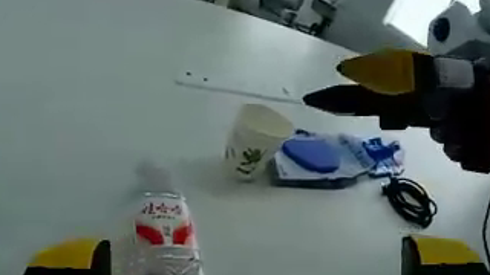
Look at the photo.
how long the white paper cup near (254,141) is?
=> 9.7 cm.
How wide is the white paper cup near (254,141), for grasping purposes?
=> 5.7 cm.
What's nearer the camera in this picture, the long white counter near (48,89) or the white power strip near (238,86)?
=> The long white counter.
What's the camera's distance to the white paper cup near (254,141)?
=> 36.5 cm.
dist the long white counter near (48,89) to the white paper cup near (254,141)?
=> 28.5 cm.
